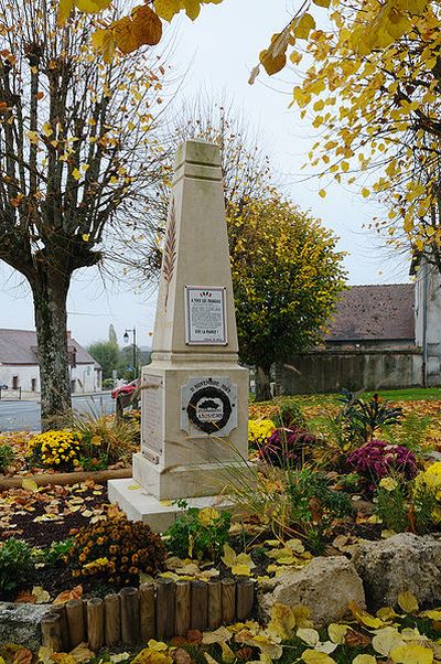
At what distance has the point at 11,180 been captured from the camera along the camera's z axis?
8750mm

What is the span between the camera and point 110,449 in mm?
6949

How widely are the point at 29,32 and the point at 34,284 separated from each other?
4088mm

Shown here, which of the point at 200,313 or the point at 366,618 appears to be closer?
the point at 366,618

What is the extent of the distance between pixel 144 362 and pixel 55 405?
6.78 feet

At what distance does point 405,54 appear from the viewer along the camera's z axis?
6820 mm

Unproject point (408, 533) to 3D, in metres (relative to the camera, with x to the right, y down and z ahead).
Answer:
(1.13, 1.21, 3.40)

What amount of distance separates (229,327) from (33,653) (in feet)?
10.1

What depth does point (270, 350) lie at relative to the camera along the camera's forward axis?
1800 centimetres

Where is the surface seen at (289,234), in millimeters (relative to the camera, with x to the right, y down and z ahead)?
(2239, -3170, 18328)

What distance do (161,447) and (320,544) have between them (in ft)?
5.84

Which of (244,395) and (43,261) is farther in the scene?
(43,261)

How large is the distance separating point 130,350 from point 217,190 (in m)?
41.5

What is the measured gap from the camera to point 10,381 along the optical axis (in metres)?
55.8

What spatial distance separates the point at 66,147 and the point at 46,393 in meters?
3.99

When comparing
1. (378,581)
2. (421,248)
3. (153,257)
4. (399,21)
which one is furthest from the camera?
(153,257)

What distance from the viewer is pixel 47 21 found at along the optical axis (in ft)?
30.1

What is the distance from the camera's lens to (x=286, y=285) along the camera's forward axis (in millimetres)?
17250

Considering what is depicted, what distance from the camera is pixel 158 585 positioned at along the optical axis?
9.57 feet

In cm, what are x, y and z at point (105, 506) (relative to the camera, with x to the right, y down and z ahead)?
(-106, 161, 520)

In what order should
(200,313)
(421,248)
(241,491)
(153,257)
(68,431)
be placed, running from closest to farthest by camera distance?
(241,491) → (200,313) → (68,431) → (421,248) → (153,257)

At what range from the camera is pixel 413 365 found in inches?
902

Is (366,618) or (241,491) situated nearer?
(366,618)
